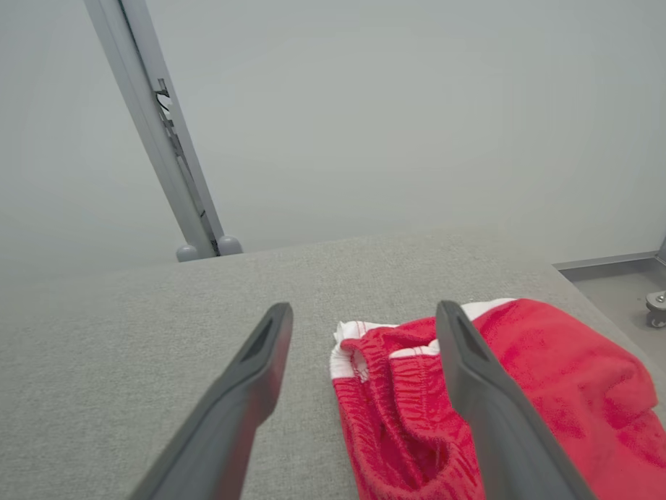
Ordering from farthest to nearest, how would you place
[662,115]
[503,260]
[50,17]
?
[662,115] → [50,17] → [503,260]

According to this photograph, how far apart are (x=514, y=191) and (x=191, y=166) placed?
577 millimetres

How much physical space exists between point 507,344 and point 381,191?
490 mm

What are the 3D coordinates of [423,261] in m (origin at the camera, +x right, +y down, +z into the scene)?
(0.084, 0.011, 0.330)

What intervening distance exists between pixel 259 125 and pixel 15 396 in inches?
18.21

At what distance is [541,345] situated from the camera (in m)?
0.179

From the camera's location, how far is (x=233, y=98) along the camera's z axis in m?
0.558

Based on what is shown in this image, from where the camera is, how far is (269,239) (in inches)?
27.15

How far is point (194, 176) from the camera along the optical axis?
2.030 feet

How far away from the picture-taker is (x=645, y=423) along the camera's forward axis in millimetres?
155

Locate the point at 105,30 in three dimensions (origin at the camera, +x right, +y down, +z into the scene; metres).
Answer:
(-0.299, -0.288, 0.500)

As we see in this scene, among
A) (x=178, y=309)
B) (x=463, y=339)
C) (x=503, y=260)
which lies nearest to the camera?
(x=463, y=339)

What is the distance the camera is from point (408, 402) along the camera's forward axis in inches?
6.46

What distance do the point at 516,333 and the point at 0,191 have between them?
0.758 metres

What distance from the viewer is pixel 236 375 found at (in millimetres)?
79

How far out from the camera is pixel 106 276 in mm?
366

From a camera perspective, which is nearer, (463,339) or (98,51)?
(463,339)

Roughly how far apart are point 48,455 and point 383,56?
574 millimetres

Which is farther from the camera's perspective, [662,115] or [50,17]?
[662,115]

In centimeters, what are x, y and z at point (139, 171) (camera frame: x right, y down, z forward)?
(-30.8, -12.4, 59.7)

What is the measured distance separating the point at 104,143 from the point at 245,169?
0.677ft

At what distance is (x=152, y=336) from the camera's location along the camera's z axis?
27.1cm
